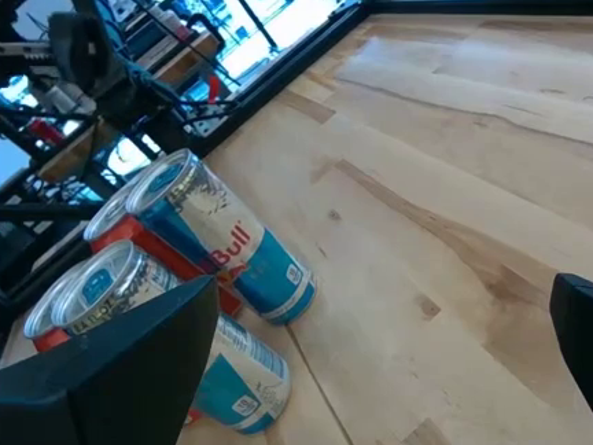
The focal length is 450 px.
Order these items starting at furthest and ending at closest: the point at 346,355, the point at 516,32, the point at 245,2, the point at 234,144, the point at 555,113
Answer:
the point at 245,2
the point at 234,144
the point at 516,32
the point at 555,113
the point at 346,355

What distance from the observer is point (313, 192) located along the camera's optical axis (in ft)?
1.46

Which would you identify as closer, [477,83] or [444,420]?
[444,420]

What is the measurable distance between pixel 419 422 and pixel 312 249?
0.18 m

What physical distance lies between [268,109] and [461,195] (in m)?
0.46

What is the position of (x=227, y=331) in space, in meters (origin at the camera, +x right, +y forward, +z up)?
(-0.038, 0.259, -0.062)

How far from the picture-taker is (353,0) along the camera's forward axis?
0.78 metres

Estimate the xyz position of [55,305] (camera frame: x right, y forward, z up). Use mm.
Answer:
(-117, 233, -41)

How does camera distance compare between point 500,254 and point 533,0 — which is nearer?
point 500,254

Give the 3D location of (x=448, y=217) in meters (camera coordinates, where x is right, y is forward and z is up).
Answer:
(0.107, 0.306, 0.003)

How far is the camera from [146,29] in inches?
84.65

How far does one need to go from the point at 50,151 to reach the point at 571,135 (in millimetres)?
1909

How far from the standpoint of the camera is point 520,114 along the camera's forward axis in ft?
1.09

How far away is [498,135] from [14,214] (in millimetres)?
643

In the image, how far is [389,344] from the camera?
26.6cm

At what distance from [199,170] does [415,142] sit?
0.683 ft

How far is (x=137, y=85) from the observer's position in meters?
0.64

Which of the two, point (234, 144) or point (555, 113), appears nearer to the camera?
point (555, 113)

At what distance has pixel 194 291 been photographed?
99mm

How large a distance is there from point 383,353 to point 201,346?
0.19 meters

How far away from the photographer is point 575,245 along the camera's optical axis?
0.23 metres

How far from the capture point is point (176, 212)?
26.6 centimetres

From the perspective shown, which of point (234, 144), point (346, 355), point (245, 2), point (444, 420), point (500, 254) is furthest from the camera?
point (245, 2)
